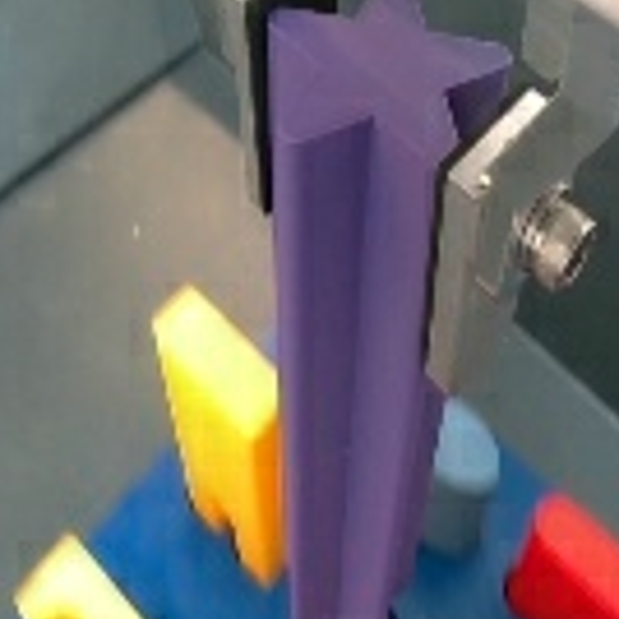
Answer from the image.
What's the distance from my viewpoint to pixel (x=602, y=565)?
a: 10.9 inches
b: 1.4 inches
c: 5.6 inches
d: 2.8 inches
a

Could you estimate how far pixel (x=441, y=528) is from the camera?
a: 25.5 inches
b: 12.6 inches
b

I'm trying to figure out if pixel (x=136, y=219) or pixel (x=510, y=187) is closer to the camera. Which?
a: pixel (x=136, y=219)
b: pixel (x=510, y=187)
b

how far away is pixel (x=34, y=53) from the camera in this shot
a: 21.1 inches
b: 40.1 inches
a

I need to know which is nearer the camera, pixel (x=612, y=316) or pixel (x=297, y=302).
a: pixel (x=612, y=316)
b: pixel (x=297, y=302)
b

